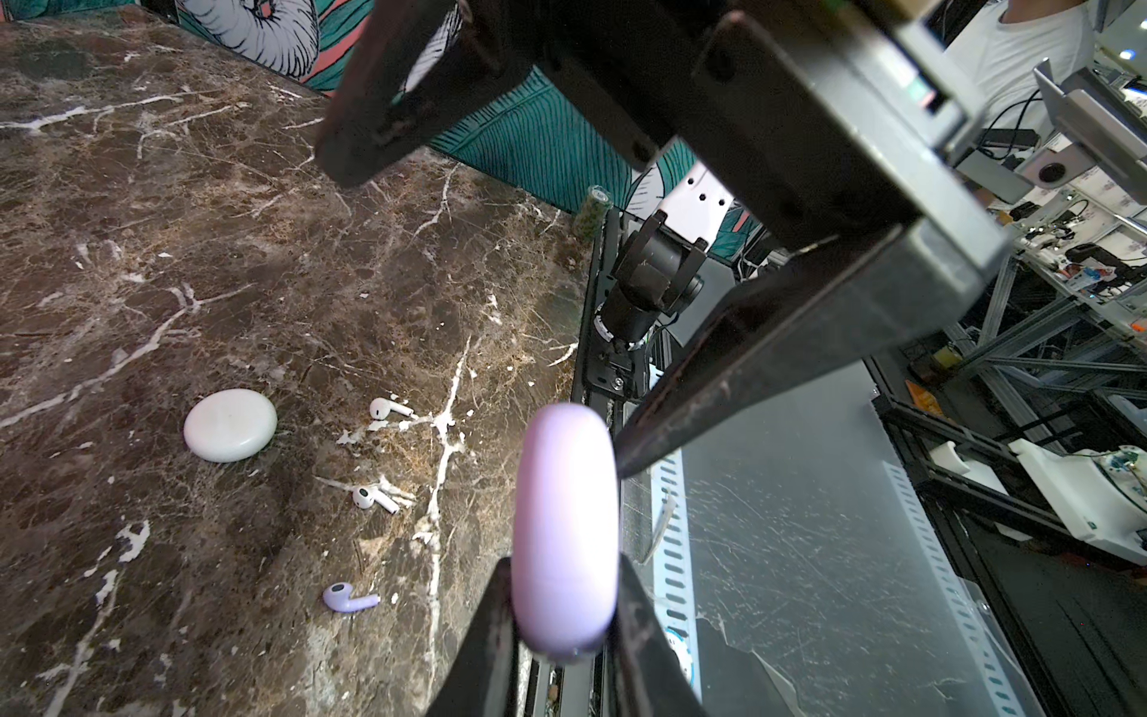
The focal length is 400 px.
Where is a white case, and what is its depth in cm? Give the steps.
Position in the image: (230, 425)
Opposite edges: (221, 391), (239, 460)
Size in the image = sqrt((239 - 221)^2 + (460 - 391)^2) = 71 px
True size ≈ 4.8 cm
Depth = focal length * true size / size in the image = 400 * 4.8 / 71 = 27.0 cm
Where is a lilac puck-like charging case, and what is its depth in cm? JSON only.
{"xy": [565, 533], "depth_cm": 7.3}
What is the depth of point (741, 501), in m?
0.424
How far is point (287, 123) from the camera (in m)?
0.523
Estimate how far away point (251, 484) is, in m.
0.272
